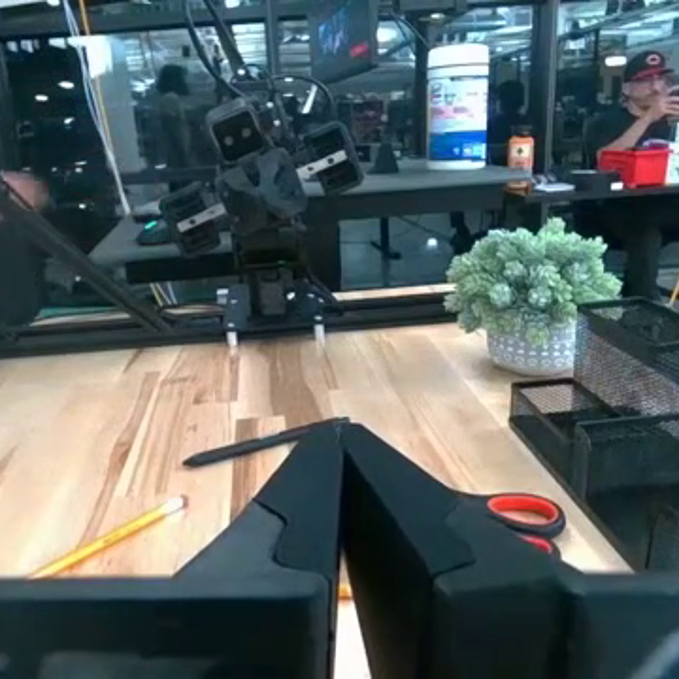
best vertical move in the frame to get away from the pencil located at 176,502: up
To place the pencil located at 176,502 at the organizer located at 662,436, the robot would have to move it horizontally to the right in the image.
